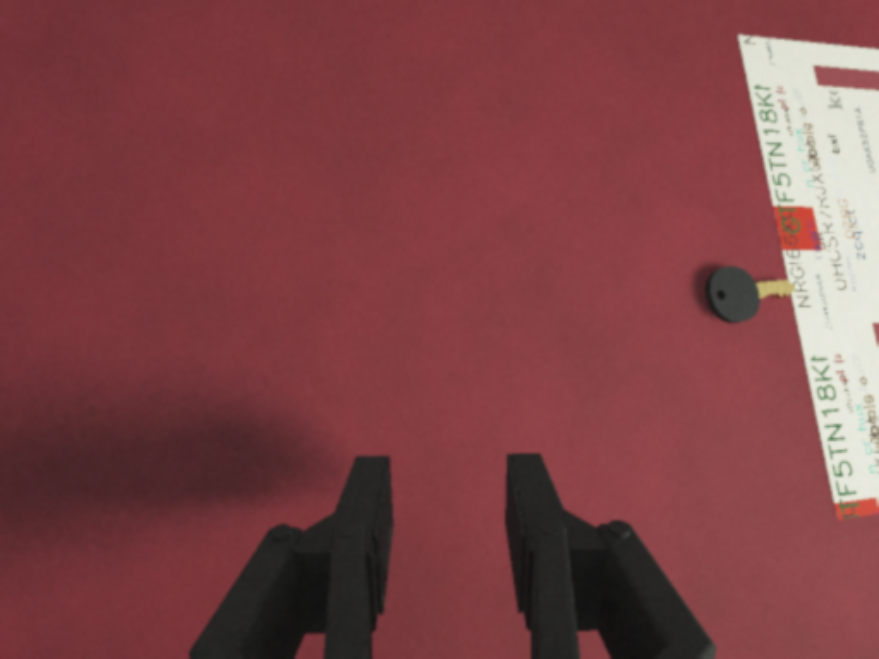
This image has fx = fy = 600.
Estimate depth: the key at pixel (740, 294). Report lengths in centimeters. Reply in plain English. Maybe 23.8 centimeters.
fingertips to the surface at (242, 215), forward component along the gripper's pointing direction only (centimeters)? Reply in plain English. 5.6 centimeters from the fingertips.
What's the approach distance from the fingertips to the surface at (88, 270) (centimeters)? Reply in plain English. Estimated 3.5 centimeters.
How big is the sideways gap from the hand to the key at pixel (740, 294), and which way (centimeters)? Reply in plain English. About 11.6 centimeters right.
